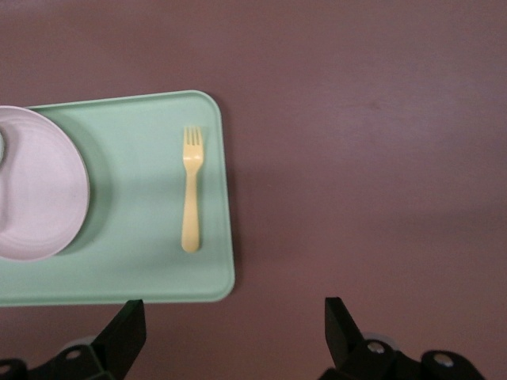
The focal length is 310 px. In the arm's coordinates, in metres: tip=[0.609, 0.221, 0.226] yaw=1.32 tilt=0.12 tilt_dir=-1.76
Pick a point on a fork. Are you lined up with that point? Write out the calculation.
Fork: pixel (192, 136)
Going straight down, the gripper lands at: (266, 217)
Offset right in the picture ≈ -0.088 m
Offset up in the picture ≈ 0.100 m
Picture right, in the arm's axes = (cos(yaw), sin(yaw)) = (cos(1.32), sin(1.32)) = (0.248, 0.969)
Picture up, in the arm's axes = (-sin(yaw), cos(yaw)) = (-0.969, 0.248)
Move = offset right × picture right + offset up × picture up = -0.088 × (0.248, 0.969) + 0.100 × (-0.969, 0.248) = (-0.119, -0.060) m
Goal = tip + move = (0.609, 0.221) + (-0.119, -0.060) = (0.490, 0.161) m
Length of the move = √((-0.119)² + (-0.060)²) = 0.133 m
Lined up (within 0.02 m)? 0.133 ≥ 0.02, so no
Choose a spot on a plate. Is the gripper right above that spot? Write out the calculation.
Plate: pixel (44, 188)
Going straight down, the gripper lands at: (266, 217)
Offset right in the picture ≈ -0.287 m
Offset up in the picture ≈ 0.038 m
Picture right, in the arm's axes = (cos(yaw), sin(yaw)) = (cos(1.32), sin(1.32)) = (0.248, 0.969)
Picture up, in the arm's axes = (-sin(yaw), cos(yaw)) = (-0.969, 0.248)
Move = offset right × picture right + offset up × picture up = -0.287 × (0.248, 0.969) + 0.038 × (-0.969, 0.248) = (-0.108, -0.269) m
Goal = tip + move = (0.609, 0.221) + (-0.108, -0.269) = (0.501, -0.048) m
Length of the move = √((-0.108)² + (-0.269)²) = 0.290 m
Lined up (within 0.02 m)? 0.290 ≥ 0.02, so no
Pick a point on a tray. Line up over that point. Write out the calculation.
Tray: pixel (125, 255)
Going straight down, the gripper lands at: (266, 217)
Offset right in the picture ≈ -0.187 m
Offset up in the picture ≈ -0.052 m
Picture right, in the arm's axes = (cos(yaw), sin(yaw)) = (cos(1.32), sin(1.32)) = (0.248, 0.969)
Picture up, in the arm's axes = (-sin(yaw), cos(yaw)) = (-0.969, 0.248)
Move = offset right × picture right + offset up × picture up = -0.187 × (0.248, 0.969) + (-0.052) × (-0.969, 0.248) = (0.004, -0.194) m
Goal = tip + move = (0.609, 0.221) + (0.004, -0.194) = (0.613, 0.027) m
Length of the move = √(0.004² + (-0.194)²) = 0.194 m
Lined up to begin with (within 0.02 m)? 0.194 ≥ 0.02, so no
